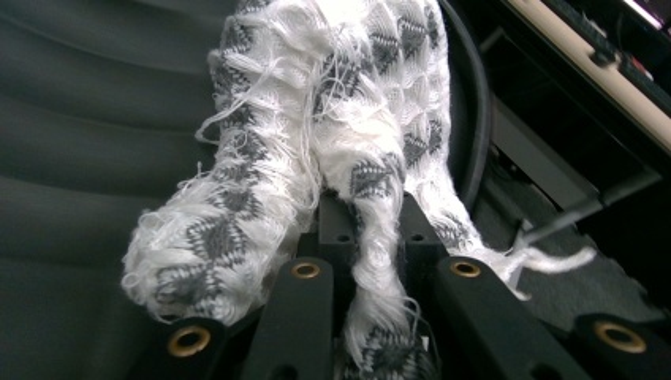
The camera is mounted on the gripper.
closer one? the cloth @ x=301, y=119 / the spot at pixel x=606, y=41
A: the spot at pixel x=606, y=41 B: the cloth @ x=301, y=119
B
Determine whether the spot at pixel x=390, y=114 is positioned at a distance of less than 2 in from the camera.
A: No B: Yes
A
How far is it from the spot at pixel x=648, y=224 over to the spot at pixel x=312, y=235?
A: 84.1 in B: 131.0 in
A
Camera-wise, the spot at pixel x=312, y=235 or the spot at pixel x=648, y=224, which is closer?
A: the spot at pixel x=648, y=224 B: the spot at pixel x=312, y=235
B
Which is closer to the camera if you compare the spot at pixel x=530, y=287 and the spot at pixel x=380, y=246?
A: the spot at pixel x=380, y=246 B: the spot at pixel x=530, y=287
A
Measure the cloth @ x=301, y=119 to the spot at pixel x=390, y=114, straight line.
1.0 in.
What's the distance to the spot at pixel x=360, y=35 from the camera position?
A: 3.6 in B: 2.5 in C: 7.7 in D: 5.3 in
A
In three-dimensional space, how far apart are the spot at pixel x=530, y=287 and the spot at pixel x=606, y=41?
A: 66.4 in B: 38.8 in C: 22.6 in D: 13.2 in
B
